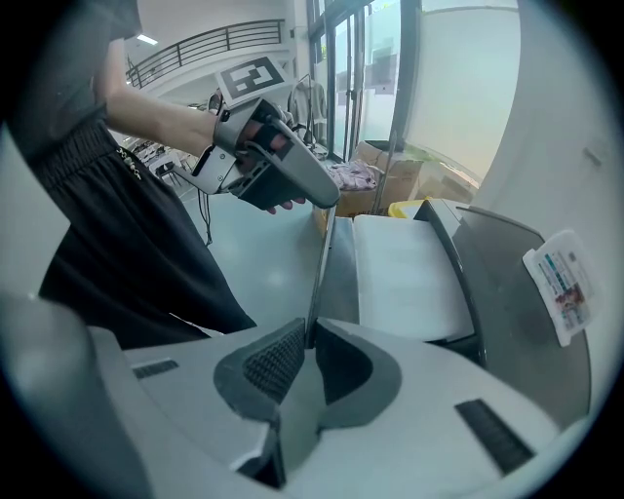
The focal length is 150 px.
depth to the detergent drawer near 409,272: 14.6cm.
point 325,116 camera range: 199.9cm.
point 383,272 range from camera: 14.7cm.
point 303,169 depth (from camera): 12.8cm.
